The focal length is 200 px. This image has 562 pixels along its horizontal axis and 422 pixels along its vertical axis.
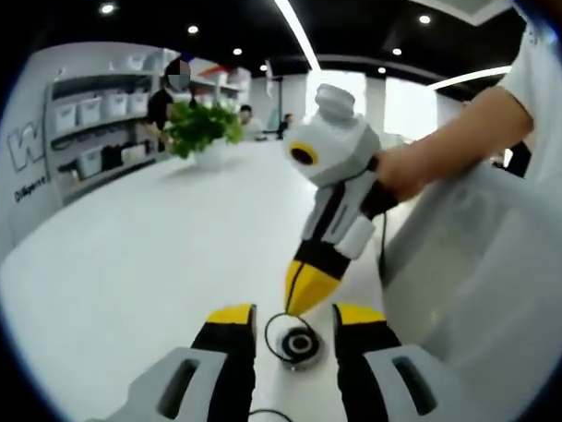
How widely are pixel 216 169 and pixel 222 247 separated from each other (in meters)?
0.565

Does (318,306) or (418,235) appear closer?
(318,306)

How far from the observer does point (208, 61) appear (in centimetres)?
290.7

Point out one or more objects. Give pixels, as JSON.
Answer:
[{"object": "held ring", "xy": [275, 321]}]

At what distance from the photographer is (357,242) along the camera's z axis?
13.7cm

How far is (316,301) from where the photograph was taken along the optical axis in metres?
0.144

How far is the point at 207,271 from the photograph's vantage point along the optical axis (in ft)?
0.825

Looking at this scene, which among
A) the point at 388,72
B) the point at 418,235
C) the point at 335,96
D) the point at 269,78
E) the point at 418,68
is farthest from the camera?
the point at 388,72

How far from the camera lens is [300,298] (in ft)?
0.469

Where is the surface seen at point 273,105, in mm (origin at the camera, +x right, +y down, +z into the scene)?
(-214, -2729, 4576)

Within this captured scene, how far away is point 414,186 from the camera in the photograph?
0.566ft

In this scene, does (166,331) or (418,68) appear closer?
(166,331)

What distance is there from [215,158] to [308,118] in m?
0.710

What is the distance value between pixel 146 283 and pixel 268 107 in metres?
5.239

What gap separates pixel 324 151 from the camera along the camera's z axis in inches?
5.96

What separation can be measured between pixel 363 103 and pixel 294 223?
520.3 centimetres

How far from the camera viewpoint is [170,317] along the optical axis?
0.175 metres

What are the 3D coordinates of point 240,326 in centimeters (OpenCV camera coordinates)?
(-2.0, 5.4, 8.0)
